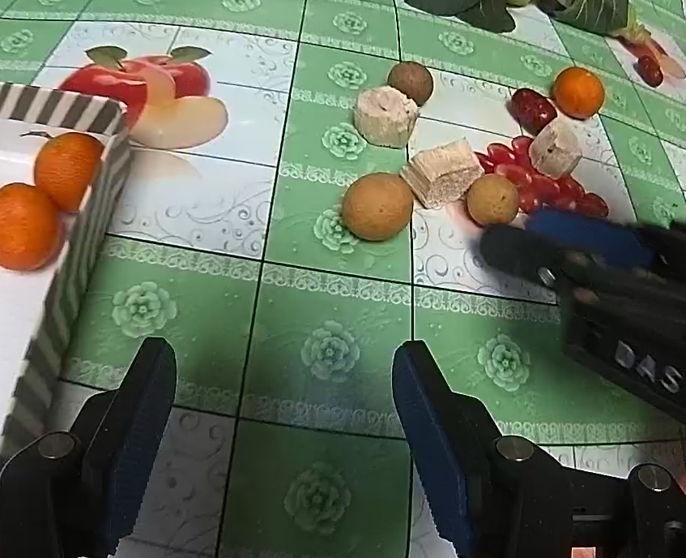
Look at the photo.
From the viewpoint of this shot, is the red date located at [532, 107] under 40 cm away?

Yes.

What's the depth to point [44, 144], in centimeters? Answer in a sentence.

Point [44, 144] appears at a camera distance of 15.7 cm.

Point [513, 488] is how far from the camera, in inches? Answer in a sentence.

The range from the camera to point [513, 488] is 2.9 in.

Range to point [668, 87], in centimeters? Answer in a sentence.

Point [668, 87] lies at roughly 34.2 cm from the camera.

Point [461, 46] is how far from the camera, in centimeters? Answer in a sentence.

The range from the camera to point [461, 46] is 28.6 cm.

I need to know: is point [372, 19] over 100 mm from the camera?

Yes.

